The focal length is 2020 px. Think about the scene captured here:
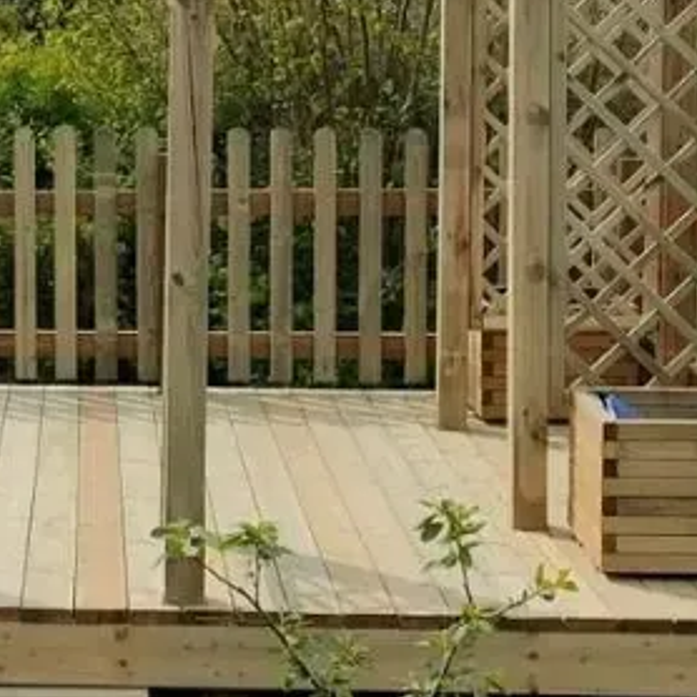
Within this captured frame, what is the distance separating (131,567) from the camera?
539 centimetres

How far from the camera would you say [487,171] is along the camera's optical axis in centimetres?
772

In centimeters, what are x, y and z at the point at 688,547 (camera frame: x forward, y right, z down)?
(535, 89, 52)

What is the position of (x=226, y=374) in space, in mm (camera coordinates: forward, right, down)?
(8613, -518, 112)

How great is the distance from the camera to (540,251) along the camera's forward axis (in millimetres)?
5729

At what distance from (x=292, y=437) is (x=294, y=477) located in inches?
25.4

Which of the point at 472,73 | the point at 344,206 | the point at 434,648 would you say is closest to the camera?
the point at 434,648

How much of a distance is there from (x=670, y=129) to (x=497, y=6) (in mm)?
795

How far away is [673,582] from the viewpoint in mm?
5340

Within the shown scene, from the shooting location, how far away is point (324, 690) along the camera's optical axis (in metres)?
3.70

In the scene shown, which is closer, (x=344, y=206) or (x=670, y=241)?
(x=670, y=241)

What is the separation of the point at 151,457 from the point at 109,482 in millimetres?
430

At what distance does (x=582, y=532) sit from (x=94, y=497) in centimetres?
154

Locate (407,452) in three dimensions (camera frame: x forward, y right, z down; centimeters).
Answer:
(703, 20, 36)

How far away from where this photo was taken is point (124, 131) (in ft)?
34.4

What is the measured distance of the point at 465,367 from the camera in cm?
748

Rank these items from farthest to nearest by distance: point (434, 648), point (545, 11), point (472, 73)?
point (472, 73) → point (545, 11) → point (434, 648)

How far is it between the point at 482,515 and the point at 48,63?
18.0 ft

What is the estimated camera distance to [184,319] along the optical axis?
4.98 metres

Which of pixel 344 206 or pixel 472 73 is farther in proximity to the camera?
pixel 344 206

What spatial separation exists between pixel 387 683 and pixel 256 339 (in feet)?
12.2

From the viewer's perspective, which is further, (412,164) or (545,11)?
(412,164)

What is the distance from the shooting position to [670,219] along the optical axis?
24.4 ft
